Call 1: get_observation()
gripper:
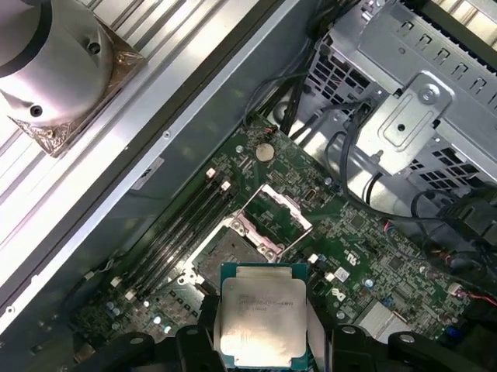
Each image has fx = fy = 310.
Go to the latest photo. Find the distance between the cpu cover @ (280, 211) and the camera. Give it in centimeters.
32.8
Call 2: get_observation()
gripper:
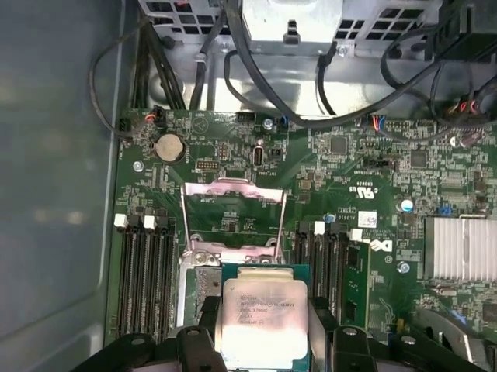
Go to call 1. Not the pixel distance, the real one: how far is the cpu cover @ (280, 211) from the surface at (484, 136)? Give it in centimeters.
18.9
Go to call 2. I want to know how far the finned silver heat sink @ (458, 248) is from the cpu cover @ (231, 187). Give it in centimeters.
16.2
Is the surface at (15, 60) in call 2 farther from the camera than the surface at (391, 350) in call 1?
yep
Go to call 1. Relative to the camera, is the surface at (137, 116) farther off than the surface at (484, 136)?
yep
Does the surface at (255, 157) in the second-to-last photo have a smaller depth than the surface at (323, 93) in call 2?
nope
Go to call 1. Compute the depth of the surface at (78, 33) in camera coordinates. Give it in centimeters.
32.2
